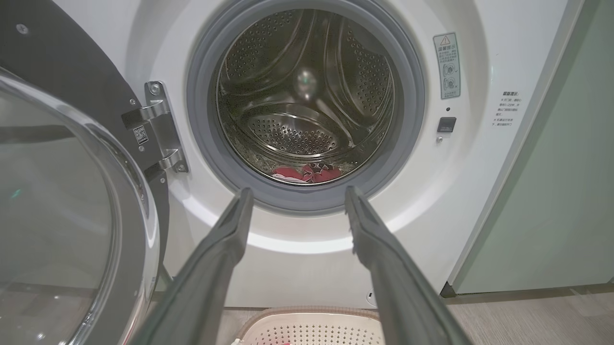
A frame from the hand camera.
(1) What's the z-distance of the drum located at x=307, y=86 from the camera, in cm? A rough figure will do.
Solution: approximately 37 cm
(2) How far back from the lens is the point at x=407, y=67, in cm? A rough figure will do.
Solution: approximately 30 cm
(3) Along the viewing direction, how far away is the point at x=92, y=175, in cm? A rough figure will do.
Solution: approximately 24 cm
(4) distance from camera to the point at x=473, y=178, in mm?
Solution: approximately 358 mm
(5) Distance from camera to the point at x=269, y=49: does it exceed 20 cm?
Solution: yes
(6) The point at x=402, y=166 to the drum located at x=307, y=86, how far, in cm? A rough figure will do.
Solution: approximately 20 cm
